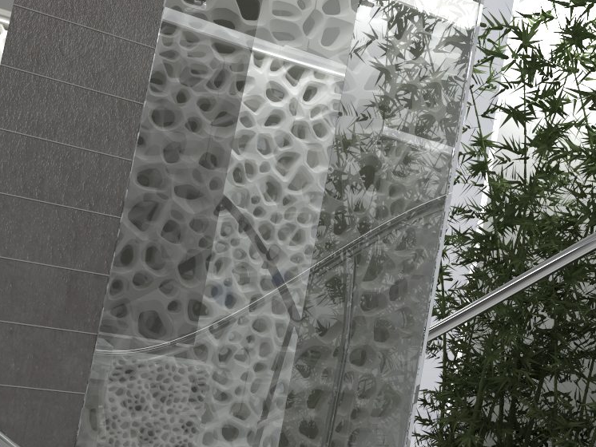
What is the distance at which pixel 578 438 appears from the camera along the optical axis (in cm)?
391

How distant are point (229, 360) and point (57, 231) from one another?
504 mm

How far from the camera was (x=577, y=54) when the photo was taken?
5090 mm

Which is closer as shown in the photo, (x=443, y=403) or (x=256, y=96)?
(x=256, y=96)

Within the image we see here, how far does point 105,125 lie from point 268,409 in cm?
79

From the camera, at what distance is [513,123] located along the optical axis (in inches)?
249

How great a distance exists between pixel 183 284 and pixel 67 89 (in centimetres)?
51

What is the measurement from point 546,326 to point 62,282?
466 cm

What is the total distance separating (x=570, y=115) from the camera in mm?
5710

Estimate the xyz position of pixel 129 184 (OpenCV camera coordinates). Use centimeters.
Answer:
(-39, -9, 162)

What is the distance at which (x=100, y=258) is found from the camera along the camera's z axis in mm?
1584

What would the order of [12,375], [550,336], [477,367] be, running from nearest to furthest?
[12,375] → [550,336] → [477,367]

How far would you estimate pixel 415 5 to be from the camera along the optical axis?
1.95m

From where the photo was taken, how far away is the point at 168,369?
165cm

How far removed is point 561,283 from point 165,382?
3475 mm

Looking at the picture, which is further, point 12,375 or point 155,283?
point 155,283

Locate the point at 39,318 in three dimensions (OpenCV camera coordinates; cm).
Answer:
(-56, 21, 153)

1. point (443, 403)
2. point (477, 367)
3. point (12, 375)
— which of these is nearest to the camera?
point (12, 375)

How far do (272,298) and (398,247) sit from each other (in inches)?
15.4

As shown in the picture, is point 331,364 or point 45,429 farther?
point 331,364

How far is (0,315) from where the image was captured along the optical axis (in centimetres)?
150

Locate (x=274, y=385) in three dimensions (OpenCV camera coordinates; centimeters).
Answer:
(-6, 40, 176)

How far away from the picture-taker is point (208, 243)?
5.55 feet
